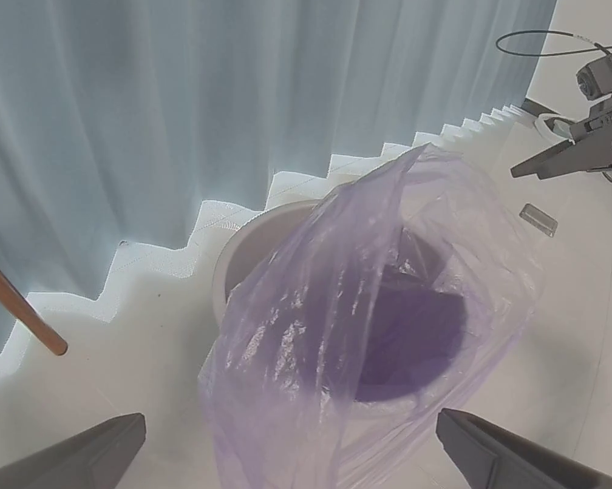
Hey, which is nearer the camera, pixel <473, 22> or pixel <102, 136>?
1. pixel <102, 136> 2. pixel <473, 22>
1.
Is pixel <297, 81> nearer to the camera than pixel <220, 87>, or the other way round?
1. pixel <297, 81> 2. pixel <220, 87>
2.
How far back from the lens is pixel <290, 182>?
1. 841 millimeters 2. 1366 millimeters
1.
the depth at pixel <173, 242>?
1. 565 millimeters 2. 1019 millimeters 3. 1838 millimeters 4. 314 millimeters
1.
